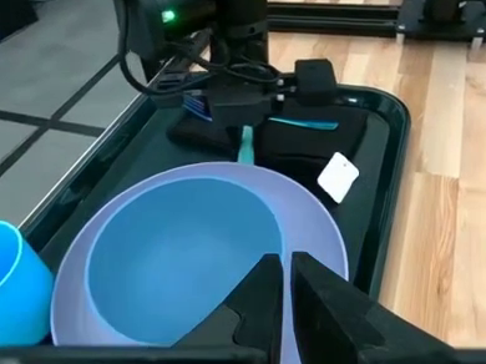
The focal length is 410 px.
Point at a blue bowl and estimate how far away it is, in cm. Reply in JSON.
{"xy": [187, 238], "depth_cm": 37.3}
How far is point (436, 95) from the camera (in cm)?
51.9
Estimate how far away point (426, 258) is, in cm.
36.0
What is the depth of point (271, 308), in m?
0.073
